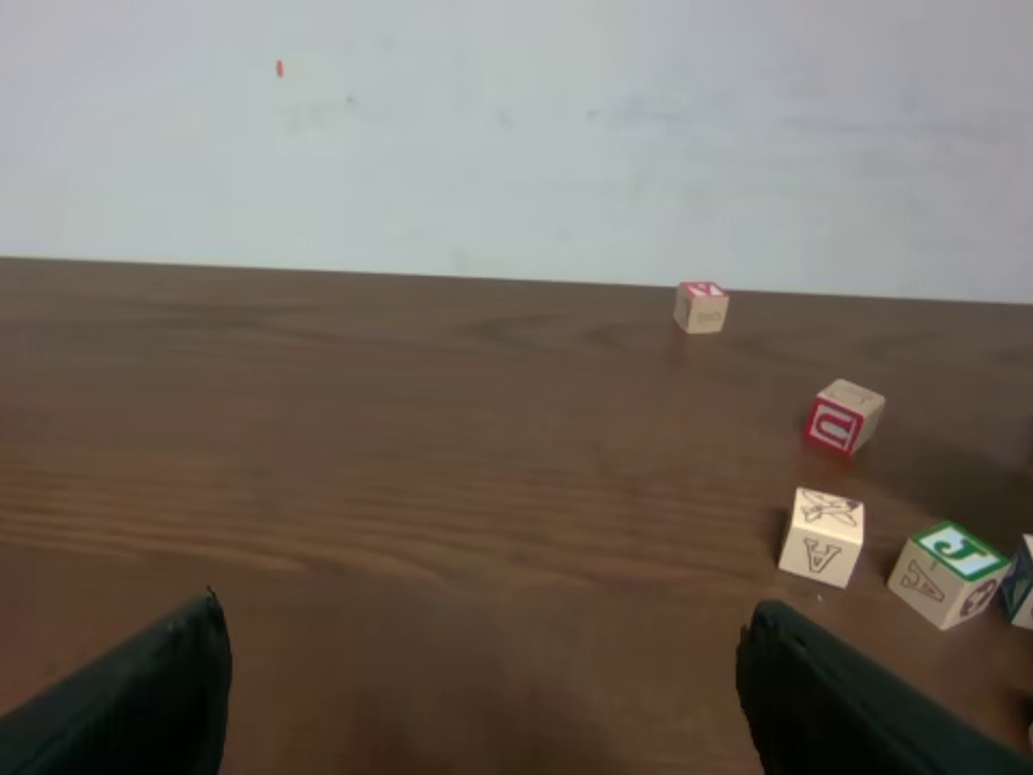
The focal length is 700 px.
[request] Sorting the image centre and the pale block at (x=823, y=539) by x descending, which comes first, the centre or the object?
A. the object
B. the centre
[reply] A
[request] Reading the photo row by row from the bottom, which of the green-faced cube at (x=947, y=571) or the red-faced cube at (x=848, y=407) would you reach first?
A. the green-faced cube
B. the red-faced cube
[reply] A
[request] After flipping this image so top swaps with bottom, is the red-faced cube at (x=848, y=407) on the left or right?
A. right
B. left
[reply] A
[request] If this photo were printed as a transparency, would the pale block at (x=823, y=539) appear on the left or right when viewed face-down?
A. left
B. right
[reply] A
